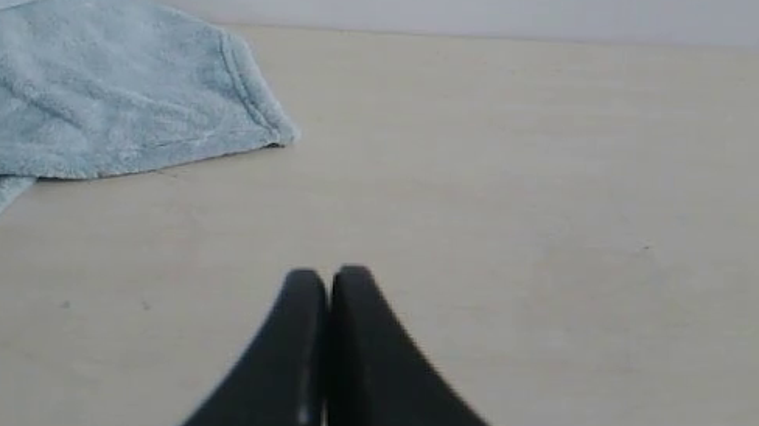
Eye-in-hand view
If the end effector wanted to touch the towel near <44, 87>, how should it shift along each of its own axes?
Left: 7.0 inches, down: 3.0 inches, forward: 14.2 inches
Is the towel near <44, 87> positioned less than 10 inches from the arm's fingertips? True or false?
False
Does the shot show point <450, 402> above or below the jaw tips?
Below
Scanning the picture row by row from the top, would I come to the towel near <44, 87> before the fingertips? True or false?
True
